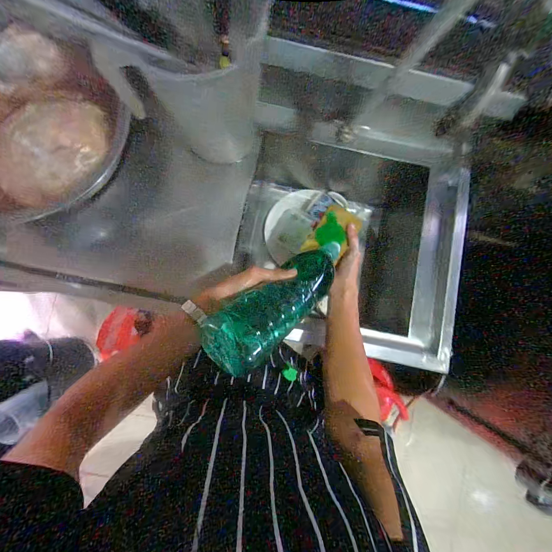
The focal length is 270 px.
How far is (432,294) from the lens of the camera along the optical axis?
0.56 meters

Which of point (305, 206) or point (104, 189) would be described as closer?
point (104, 189)

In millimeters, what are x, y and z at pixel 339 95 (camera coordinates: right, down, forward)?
(141, -397, 596)

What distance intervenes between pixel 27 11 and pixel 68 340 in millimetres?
1183

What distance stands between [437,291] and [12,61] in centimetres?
93.1

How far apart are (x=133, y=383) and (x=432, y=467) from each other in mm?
1761

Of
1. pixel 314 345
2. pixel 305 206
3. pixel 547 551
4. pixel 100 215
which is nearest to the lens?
pixel 314 345

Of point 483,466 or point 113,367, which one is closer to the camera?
point 113,367

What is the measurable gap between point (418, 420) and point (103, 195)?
5.471ft

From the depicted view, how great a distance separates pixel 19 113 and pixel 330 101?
1.992 feet

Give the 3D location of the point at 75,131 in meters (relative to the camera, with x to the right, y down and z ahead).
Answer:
(-0.356, -0.256, 0.482)

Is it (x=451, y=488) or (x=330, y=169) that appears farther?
(x=451, y=488)

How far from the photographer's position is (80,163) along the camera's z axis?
1.634 feet

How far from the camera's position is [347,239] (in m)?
0.49

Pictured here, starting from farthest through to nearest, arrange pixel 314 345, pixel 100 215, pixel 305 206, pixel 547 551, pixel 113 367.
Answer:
pixel 547 551
pixel 305 206
pixel 100 215
pixel 314 345
pixel 113 367

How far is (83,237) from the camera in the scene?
56.3 cm

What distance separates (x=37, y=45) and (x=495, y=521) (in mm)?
2358

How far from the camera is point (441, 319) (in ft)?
1.80

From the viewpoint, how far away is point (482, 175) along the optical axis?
1.891ft

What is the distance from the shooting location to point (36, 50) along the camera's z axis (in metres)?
0.50

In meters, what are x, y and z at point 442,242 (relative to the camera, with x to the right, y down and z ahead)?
(0.355, -0.071, 0.579)

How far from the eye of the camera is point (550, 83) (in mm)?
463

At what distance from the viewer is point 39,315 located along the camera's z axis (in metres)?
1.37
